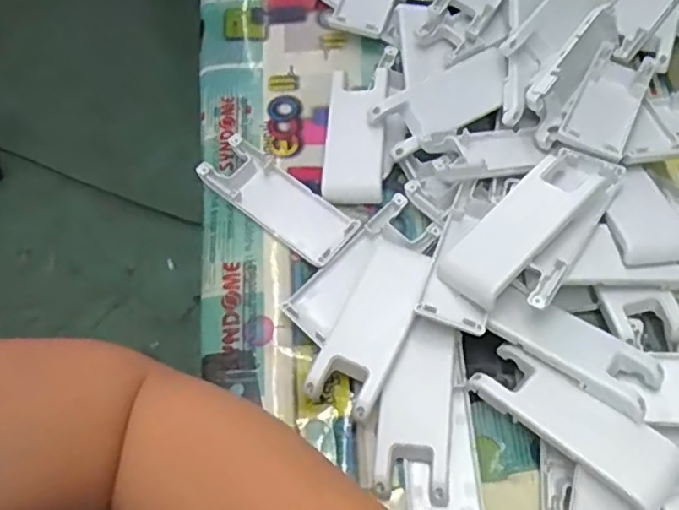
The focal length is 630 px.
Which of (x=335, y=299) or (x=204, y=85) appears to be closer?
(x=335, y=299)

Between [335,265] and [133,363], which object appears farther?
[335,265]

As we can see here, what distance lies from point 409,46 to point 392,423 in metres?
0.258

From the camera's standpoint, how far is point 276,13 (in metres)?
0.478

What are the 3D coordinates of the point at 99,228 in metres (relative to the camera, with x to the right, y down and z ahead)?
(-0.476, -0.053, 1.240)

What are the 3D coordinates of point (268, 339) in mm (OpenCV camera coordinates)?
(-41, 50, 366)

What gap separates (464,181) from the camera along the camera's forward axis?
0.380 metres

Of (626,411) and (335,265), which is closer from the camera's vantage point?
(626,411)

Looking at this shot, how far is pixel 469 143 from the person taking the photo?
0.400 meters

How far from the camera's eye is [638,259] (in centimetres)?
34.1

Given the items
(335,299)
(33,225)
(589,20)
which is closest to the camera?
(335,299)

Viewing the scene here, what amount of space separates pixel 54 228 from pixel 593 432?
46.05 inches

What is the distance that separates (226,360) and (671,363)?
244 mm

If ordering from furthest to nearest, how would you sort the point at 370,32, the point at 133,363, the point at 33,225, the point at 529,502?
the point at 33,225
the point at 370,32
the point at 529,502
the point at 133,363

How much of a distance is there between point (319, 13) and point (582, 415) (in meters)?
0.340

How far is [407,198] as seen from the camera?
39.2 centimetres

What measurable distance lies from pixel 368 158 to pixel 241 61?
0.445 feet

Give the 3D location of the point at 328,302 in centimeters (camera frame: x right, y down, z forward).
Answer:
(-0.6, 2.8, 37.0)

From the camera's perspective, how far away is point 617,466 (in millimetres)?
303

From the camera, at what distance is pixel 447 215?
375 millimetres

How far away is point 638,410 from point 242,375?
20.8 centimetres

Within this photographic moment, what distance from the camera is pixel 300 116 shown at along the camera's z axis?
1.438 ft

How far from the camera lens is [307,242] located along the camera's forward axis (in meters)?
0.393
